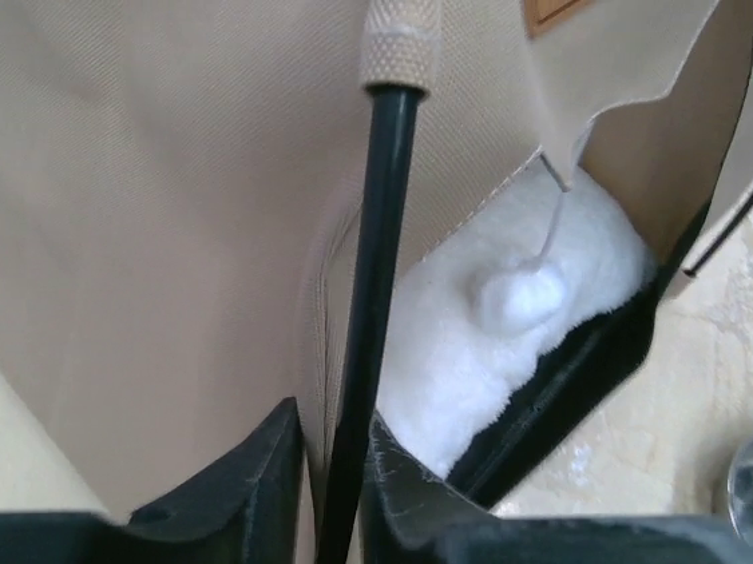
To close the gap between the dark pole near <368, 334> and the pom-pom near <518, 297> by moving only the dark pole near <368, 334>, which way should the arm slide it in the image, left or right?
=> right
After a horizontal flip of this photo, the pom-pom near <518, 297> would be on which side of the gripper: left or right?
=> left
